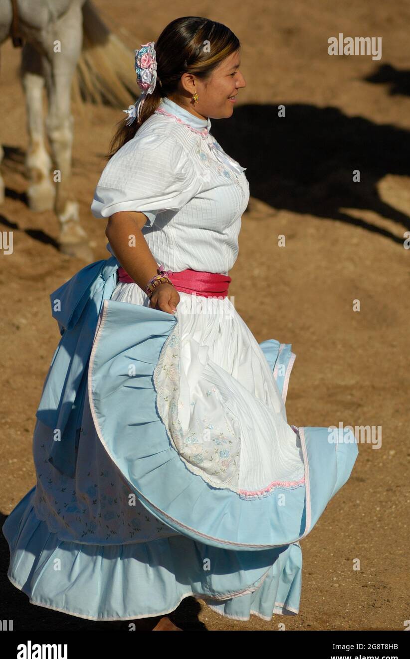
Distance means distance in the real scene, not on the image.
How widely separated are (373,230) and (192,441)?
10105 mm

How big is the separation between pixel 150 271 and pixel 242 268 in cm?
866

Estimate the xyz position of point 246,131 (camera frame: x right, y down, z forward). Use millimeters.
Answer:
(437, -2077, 17983)

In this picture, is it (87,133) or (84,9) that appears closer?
(84,9)

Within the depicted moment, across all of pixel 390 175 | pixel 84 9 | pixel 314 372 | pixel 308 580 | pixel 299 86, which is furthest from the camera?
pixel 299 86

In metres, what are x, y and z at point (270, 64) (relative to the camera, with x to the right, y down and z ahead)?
(0.80, -3.28, 21.17)

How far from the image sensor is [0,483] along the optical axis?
7.37 meters

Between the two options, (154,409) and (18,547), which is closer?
(154,409)

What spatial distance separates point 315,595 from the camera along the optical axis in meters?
6.19

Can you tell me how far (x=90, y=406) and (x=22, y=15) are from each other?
6989mm

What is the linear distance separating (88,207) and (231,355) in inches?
364

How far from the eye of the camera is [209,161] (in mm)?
4508

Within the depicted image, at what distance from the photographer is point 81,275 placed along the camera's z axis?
195 inches

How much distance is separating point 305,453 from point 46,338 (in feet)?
18.8

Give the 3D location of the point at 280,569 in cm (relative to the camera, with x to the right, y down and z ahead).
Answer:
(21, 66, 470)

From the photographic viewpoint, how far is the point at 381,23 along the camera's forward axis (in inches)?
908

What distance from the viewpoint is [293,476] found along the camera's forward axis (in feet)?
14.6

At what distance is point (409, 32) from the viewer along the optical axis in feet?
75.1

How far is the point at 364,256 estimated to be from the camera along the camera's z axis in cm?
1318

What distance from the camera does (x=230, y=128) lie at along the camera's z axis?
18.0m

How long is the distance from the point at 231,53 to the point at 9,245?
7.84 metres

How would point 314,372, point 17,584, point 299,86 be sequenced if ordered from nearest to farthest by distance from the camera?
point 17,584, point 314,372, point 299,86

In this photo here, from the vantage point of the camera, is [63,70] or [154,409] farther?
[63,70]
